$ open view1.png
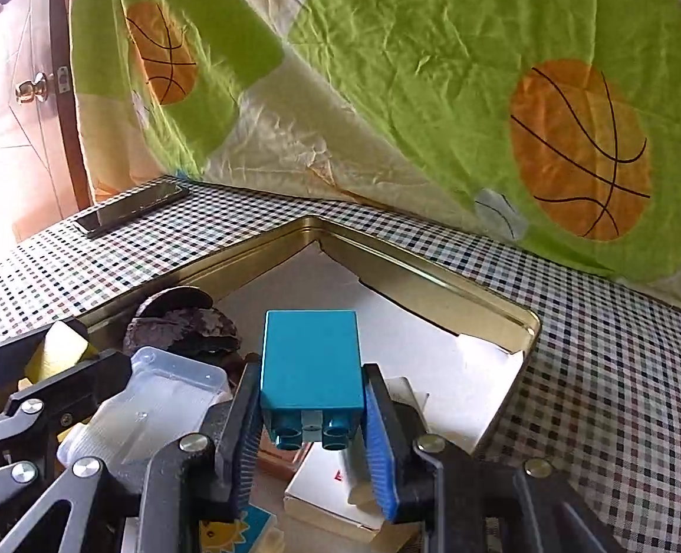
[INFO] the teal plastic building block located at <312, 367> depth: 11.1 centimetres
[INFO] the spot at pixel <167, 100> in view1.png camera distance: 40.8 centimetres
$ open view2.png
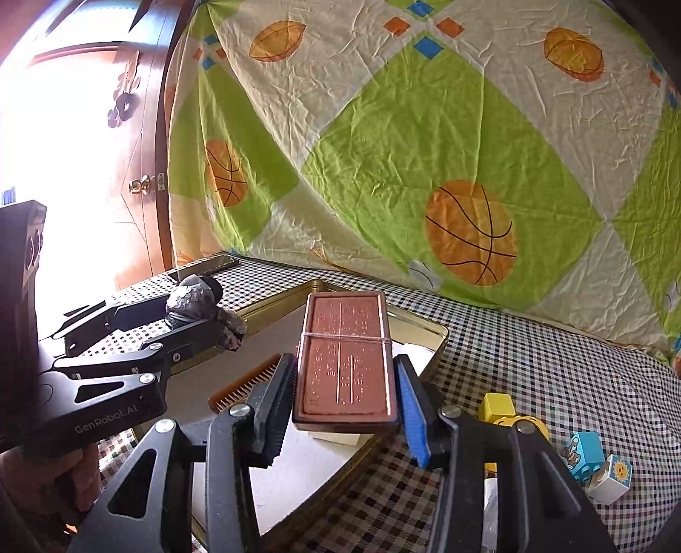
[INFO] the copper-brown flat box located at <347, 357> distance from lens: 11.3 centimetres
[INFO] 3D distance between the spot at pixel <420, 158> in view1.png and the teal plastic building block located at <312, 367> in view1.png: 29.8 centimetres
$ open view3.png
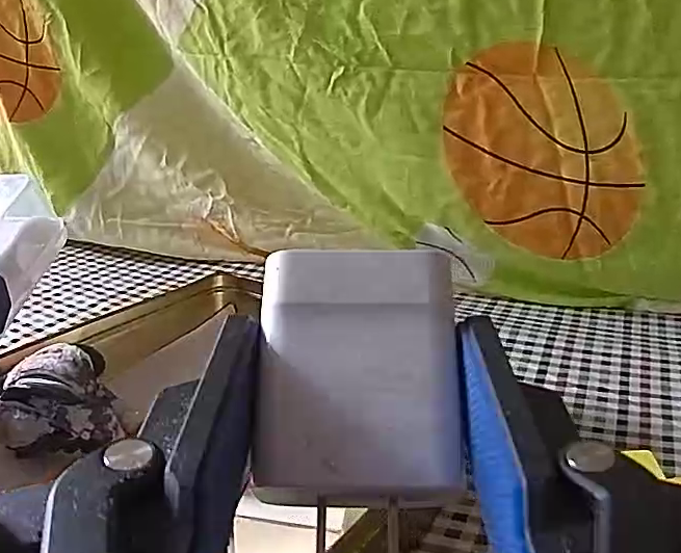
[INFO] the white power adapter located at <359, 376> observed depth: 11.1 centimetres
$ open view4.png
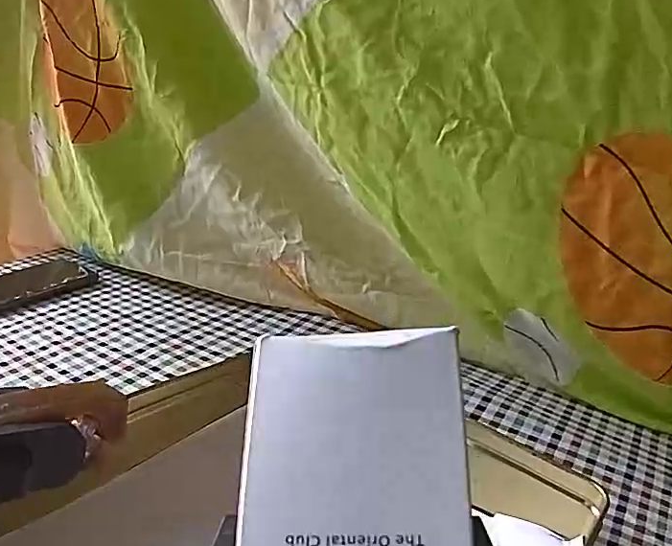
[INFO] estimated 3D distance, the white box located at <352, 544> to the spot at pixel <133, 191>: 47.9 centimetres
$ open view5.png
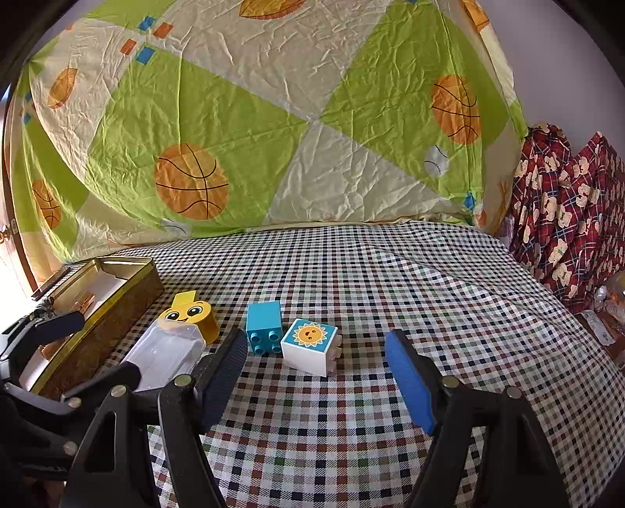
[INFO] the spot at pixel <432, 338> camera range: 20.9 centimetres
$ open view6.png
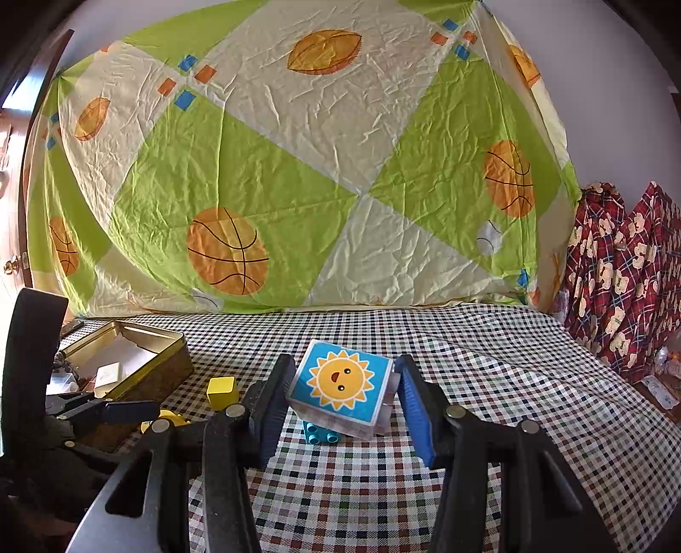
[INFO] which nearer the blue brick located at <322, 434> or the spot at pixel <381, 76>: The blue brick located at <322, 434>
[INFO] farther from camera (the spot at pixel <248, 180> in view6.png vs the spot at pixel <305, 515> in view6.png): The spot at pixel <248, 180> in view6.png
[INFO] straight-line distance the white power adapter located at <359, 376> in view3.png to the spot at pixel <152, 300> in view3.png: 28.5 centimetres
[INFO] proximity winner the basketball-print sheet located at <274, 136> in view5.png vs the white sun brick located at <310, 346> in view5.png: The white sun brick
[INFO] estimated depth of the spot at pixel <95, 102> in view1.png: 46.1 centimetres
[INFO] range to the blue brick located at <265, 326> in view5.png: 19.9 centimetres
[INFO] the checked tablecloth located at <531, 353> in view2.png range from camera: 29.7 centimetres
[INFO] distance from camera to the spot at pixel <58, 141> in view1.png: 52.1 centimetres
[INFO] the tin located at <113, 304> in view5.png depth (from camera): 20.6 centimetres
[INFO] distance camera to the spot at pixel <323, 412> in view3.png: 10.9 centimetres
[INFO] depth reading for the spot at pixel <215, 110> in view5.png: 32.9 centimetres
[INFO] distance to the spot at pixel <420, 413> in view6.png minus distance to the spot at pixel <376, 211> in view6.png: -34.1 centimetres
